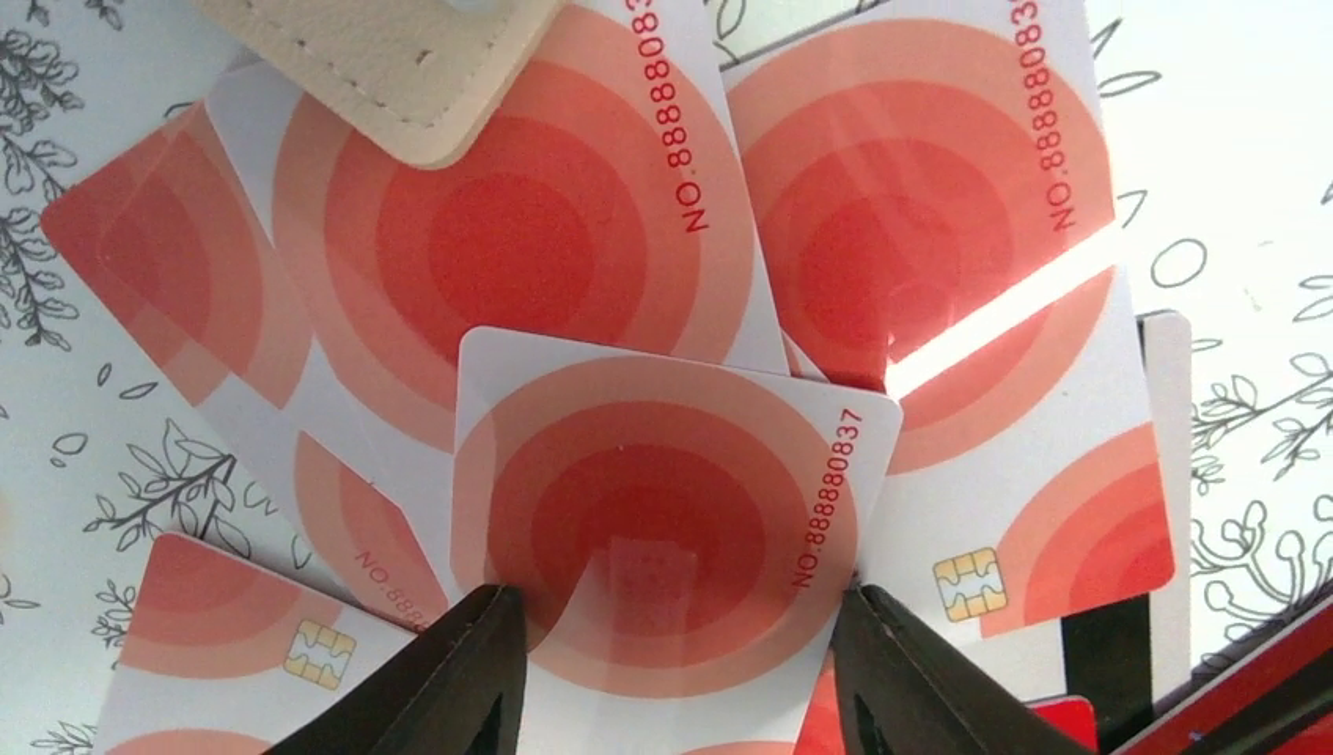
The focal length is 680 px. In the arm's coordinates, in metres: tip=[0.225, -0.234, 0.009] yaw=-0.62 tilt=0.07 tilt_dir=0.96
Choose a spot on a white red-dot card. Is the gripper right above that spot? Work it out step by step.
White red-dot card: pixel (660, 504)
Where the gripper would land: (682, 614)
Error right in the picture ≈ -0.002 m
Error up in the picture ≈ 0.018 m
Picture right, in the arm's axes = (cos(yaw), sin(yaw)) = (cos(-0.62), sin(-0.62)) = (0.814, -0.581)
Picture up, in the arm's axes = (-sin(yaw), cos(yaw)) = (0.581, 0.814)
Move = error right × picture right + error up × picture up = -0.002 × (0.814, -0.581) + 0.018 × (0.581, 0.814) = (0.009, 0.016) m
Target = tip + move = (0.225, -0.234) + (0.009, 0.016) = (0.234, -0.218) m
Length of the move = √(0.009² + 0.016²) = 0.018 m
Lined up (within 0.02 m)? 0.018 < 0.02, so yes
